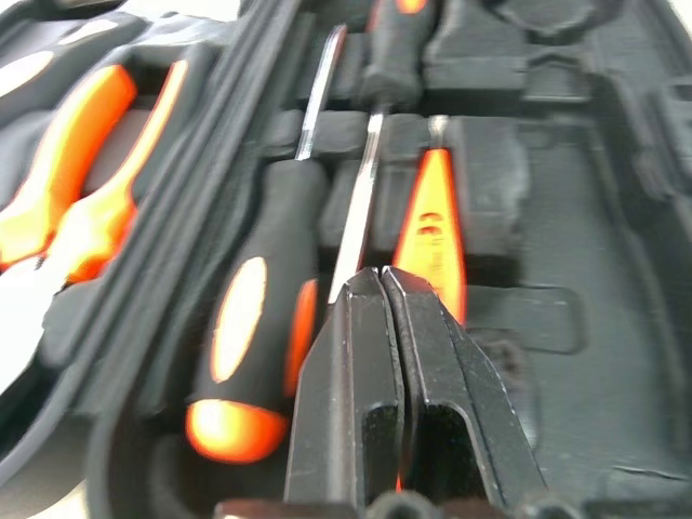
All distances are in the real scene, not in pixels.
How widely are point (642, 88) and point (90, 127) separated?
0.601 ft

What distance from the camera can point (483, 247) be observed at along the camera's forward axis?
114 mm

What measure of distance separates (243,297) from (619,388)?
9.2 centimetres

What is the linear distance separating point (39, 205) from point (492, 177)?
0.13 metres

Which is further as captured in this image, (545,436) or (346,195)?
(346,195)

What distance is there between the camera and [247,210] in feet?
0.40

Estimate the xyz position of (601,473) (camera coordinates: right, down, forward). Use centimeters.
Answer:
(5.6, 4.7, 9.3)

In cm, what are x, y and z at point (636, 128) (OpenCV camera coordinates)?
(8.6, -4.0, 12.6)

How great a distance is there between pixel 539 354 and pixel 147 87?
169 millimetres

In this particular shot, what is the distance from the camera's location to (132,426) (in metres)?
0.09

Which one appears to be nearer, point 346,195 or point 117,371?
point 117,371

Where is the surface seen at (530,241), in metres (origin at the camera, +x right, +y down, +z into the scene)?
(0.053, -0.006, 0.123)

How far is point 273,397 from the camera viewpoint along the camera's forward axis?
0.09m

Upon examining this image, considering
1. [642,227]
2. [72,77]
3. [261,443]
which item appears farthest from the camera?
[72,77]

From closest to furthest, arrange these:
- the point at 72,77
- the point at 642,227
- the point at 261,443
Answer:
1. the point at 261,443
2. the point at 642,227
3. the point at 72,77

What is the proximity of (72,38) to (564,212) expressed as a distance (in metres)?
0.21

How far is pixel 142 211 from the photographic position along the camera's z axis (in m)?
0.12

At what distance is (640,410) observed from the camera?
9.9 centimetres

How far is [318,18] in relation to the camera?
0.615 ft

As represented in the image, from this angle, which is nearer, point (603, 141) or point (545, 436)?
point (545, 436)

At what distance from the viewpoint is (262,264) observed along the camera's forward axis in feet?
0.35

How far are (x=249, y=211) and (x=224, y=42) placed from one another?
95mm

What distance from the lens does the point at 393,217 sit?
4.71 inches
